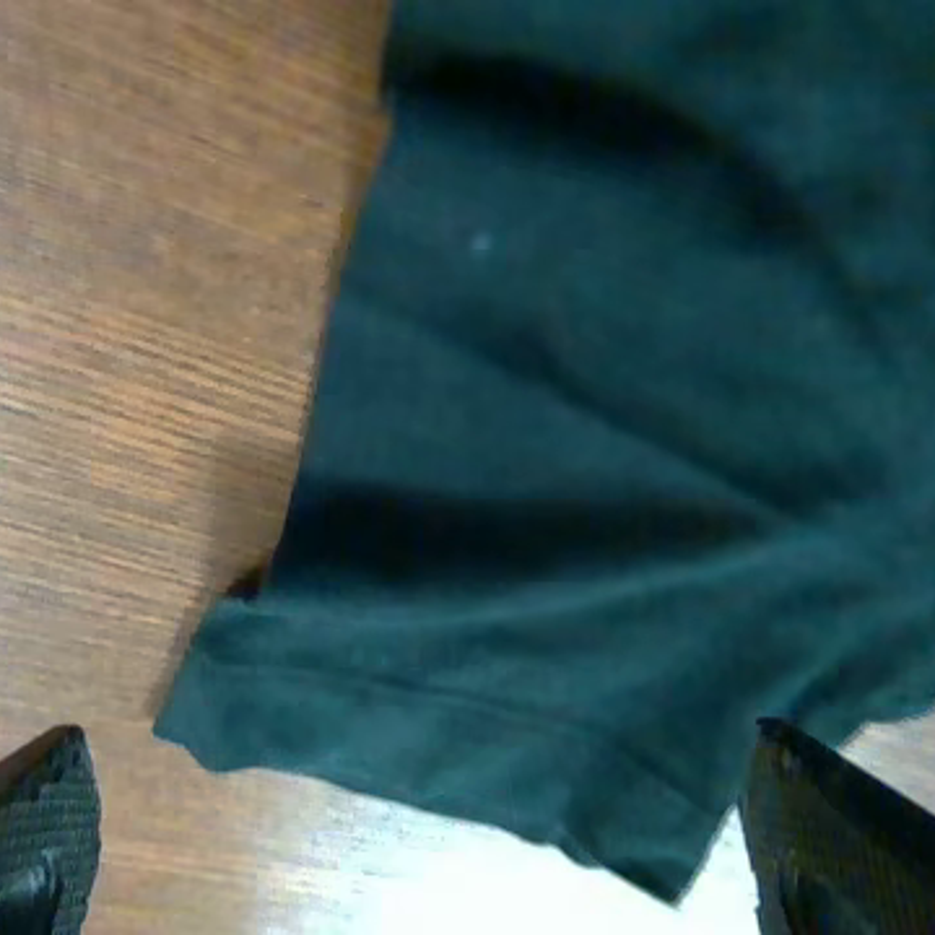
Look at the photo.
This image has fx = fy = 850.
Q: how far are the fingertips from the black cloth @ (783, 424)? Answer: Roughly 10 centimetres.
